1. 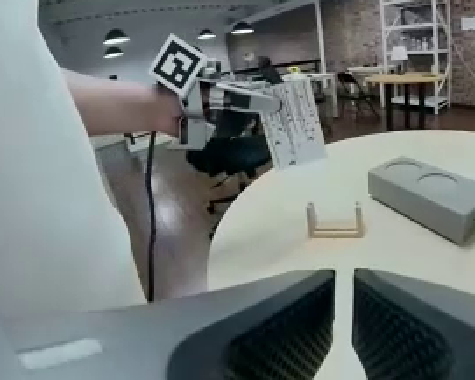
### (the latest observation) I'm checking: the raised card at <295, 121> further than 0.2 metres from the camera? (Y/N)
Y

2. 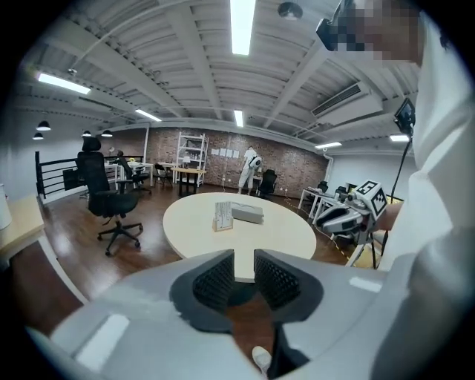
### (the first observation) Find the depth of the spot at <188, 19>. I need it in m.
5.417 metres from the camera.

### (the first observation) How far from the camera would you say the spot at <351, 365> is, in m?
0.281 metres from the camera.

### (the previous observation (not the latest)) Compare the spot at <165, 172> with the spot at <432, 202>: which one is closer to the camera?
The spot at <432, 202> is closer to the camera.

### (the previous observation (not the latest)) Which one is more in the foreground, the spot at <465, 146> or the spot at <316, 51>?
The spot at <465, 146> is closest.

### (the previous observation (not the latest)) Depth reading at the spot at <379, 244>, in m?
Close to 0.423 metres.

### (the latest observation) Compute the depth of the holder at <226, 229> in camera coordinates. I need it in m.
Around 0.539 metres.

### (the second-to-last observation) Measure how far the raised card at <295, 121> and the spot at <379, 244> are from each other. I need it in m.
Best guess: 0.263 metres.

